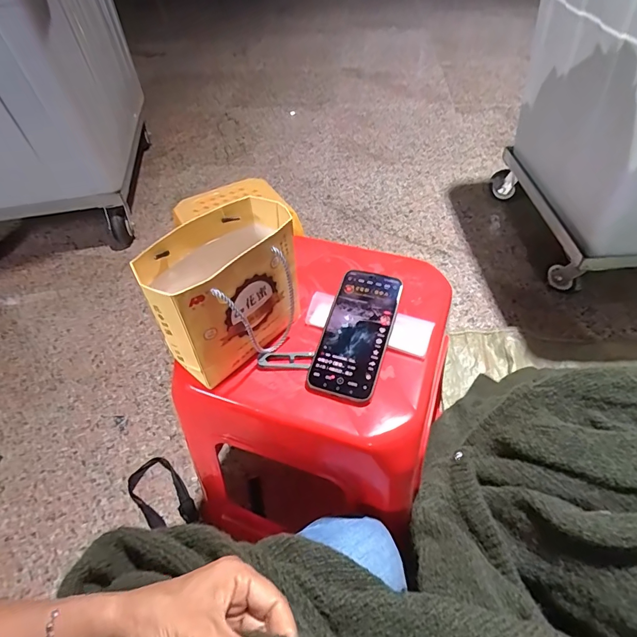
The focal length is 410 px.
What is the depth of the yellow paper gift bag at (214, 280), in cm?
46.4
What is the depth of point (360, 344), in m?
0.479
